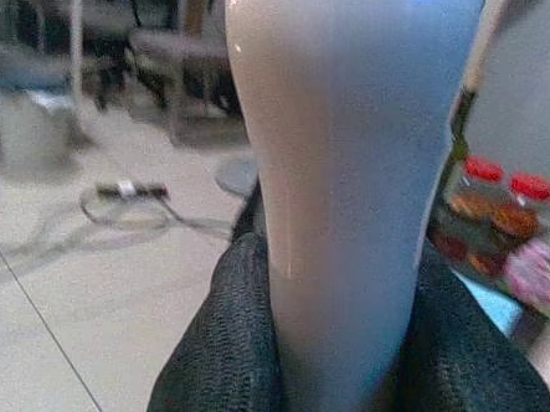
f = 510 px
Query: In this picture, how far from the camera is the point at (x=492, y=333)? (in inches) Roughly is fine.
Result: Estimated at 3in.
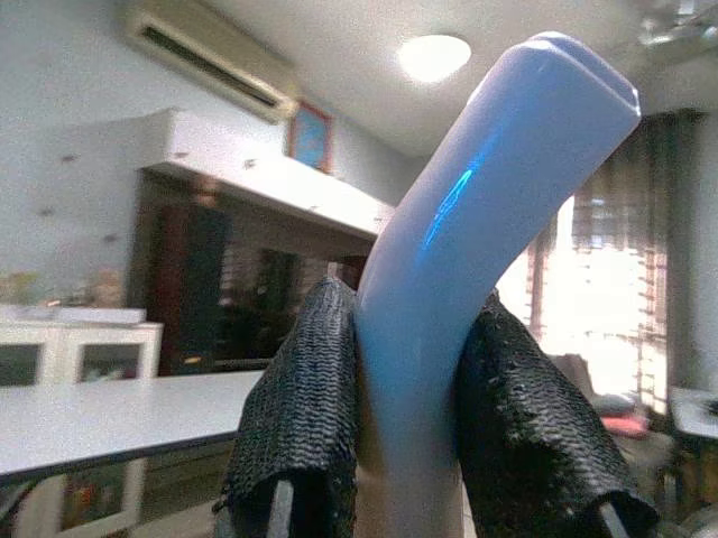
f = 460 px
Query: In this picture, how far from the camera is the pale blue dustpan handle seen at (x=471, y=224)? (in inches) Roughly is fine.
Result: Estimated at 3in.
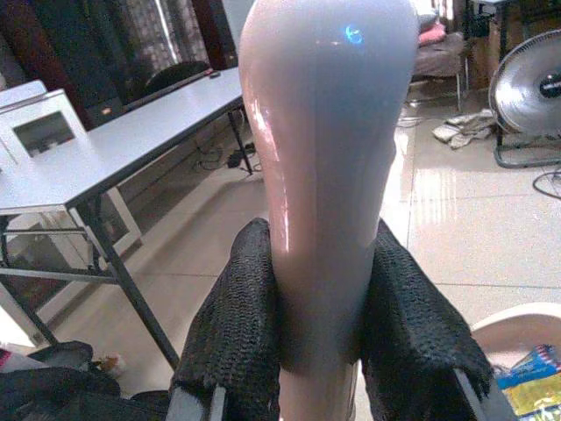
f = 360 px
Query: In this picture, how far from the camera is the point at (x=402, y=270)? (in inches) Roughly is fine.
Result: Estimated at 3in.
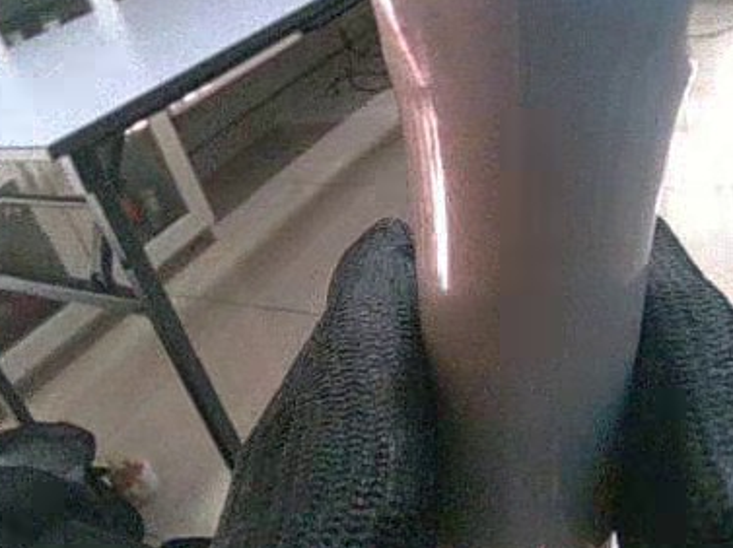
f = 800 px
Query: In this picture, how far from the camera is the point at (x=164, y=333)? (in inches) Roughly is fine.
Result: Estimated at 34in.
